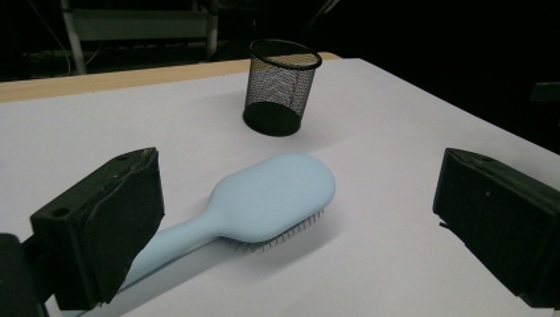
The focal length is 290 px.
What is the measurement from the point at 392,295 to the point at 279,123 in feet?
0.748

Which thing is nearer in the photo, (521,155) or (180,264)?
(180,264)

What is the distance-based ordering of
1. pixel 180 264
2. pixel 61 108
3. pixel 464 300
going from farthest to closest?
pixel 61 108 > pixel 464 300 > pixel 180 264

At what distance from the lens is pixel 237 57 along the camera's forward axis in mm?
1166

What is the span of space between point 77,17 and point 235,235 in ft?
5.358

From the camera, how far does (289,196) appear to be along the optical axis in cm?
24.2

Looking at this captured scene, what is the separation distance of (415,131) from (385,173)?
0.504 feet

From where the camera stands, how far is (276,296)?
215 millimetres

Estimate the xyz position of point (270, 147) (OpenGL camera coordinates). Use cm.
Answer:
(-1.2, 1.4, -36.0)

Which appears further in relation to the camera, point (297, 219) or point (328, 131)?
point (328, 131)

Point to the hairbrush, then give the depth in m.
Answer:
(264, 198), 0.236 m

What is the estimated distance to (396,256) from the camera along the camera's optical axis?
0.870ft

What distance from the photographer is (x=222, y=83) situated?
46.9 centimetres

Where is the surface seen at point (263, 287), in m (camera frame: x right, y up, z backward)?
(-0.013, -0.098, -0.218)

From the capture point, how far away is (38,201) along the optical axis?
0.237m

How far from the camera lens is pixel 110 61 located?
1.799 metres

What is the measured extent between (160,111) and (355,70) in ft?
1.458

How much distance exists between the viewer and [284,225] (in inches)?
8.96
